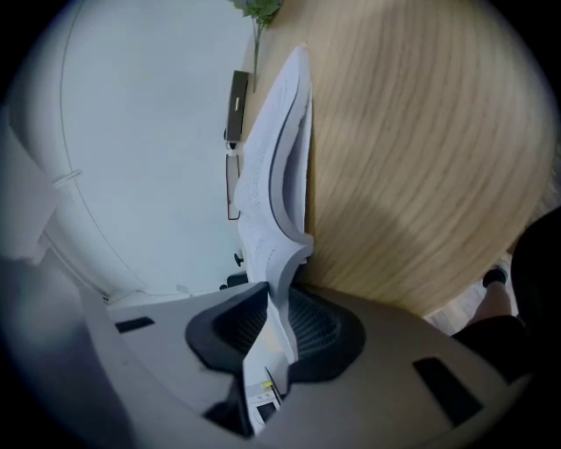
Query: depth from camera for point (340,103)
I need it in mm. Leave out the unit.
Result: 53
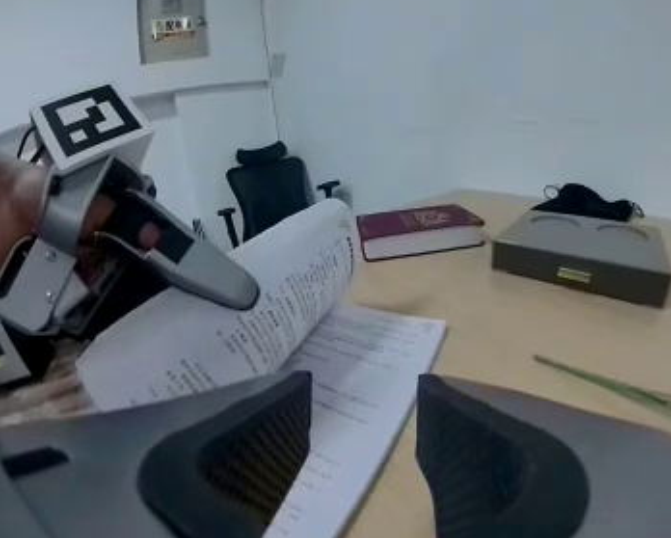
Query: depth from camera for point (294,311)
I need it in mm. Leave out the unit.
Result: 220
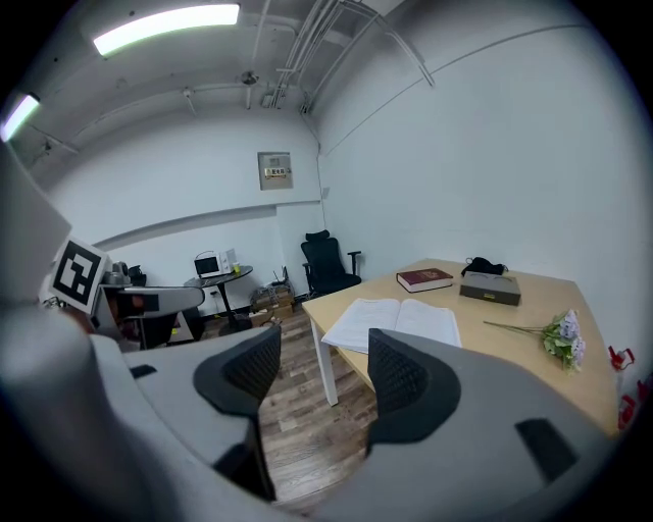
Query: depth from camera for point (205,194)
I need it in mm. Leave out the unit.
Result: 1538
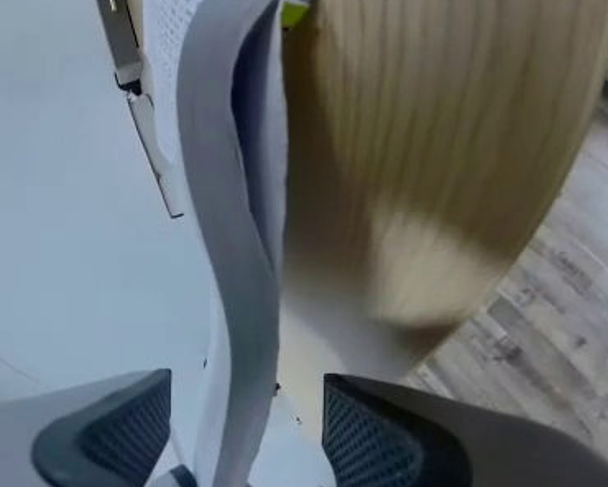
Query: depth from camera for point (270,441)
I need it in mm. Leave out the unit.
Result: 1418
